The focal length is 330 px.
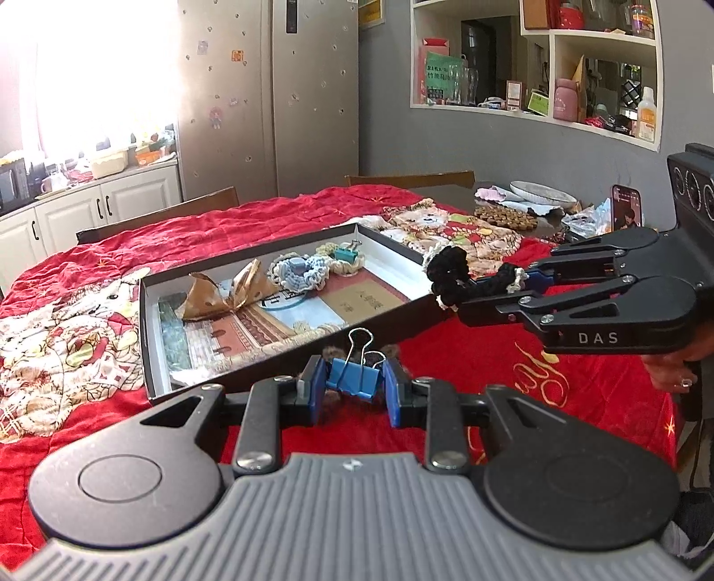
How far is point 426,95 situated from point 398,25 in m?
0.436

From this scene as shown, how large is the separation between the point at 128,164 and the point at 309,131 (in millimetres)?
1059

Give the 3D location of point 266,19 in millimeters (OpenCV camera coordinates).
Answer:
(-398, -1199, 1116)

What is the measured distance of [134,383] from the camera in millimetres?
248

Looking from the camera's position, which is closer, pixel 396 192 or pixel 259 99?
pixel 396 192

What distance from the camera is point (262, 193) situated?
149.6 cm

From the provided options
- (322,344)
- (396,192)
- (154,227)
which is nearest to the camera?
(322,344)

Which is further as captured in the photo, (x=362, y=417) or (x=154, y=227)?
(x=154, y=227)

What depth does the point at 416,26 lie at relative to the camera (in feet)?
3.777

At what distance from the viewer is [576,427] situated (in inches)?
2.46

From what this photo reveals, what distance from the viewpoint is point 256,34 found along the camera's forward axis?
1.134 metres

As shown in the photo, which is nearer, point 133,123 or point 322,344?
point 322,344

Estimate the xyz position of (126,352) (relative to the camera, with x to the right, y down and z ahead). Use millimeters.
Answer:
(-237, 71, 282)

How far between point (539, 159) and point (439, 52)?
71.2 cm

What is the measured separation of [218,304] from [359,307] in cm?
15.1

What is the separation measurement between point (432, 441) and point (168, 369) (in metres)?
0.270

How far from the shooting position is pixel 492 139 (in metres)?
1.058

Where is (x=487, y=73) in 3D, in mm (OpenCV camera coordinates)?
(1275, -2009, 2514)

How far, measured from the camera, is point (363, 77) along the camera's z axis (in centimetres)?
153.5

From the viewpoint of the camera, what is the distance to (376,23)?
1327 mm

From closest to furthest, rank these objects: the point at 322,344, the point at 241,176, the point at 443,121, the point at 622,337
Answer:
the point at 622,337, the point at 322,344, the point at 443,121, the point at 241,176

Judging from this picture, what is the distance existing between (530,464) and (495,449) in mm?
21

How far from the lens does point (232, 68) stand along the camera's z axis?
116.2 centimetres
